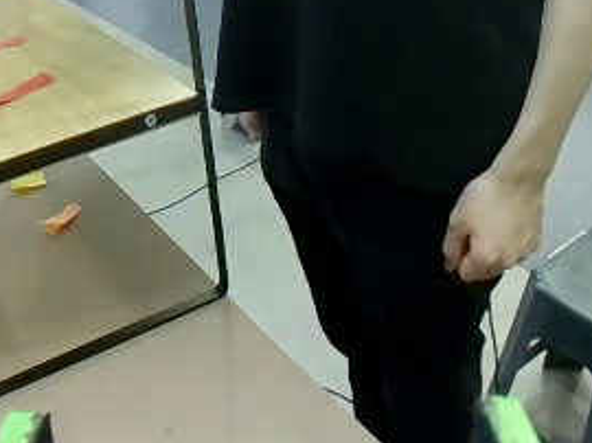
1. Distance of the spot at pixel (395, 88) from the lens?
618 mm
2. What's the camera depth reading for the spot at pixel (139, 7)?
3469 mm
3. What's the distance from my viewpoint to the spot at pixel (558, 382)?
1438 mm
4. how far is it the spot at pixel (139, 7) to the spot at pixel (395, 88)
3084 mm
